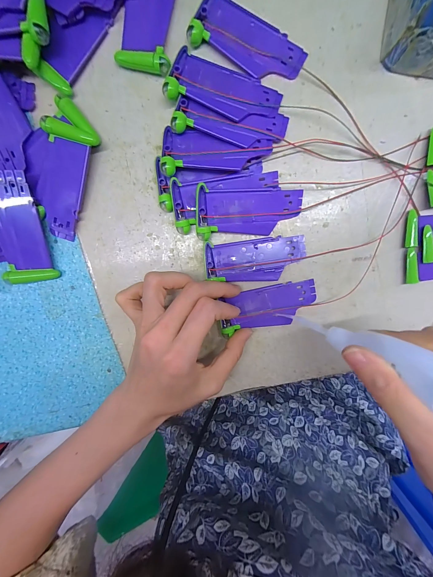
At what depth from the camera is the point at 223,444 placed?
30.5cm

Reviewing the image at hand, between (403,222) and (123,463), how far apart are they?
0.548 meters

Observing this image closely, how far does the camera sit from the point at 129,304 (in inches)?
7.46

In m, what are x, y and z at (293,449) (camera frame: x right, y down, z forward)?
(0.088, 0.184, 0.267)

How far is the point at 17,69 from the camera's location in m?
0.191

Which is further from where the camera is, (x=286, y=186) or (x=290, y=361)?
(x=290, y=361)

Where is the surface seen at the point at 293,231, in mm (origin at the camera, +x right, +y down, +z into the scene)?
(70, -51, 211)

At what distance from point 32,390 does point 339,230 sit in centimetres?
33.0

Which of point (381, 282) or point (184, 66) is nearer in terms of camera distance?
point (184, 66)

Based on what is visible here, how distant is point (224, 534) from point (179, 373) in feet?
0.459

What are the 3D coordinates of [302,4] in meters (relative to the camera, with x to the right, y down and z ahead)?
(0.068, -0.224, 0.184)

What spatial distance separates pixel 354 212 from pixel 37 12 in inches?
11.25

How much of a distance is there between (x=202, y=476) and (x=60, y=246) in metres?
0.309

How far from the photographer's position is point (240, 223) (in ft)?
0.668

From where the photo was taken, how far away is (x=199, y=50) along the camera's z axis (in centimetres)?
18.9

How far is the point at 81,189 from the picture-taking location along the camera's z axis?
0.200 meters

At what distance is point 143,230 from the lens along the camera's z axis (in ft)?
0.700

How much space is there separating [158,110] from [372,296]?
0.250m

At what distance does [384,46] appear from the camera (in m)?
0.185

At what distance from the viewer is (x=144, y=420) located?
0.191 metres
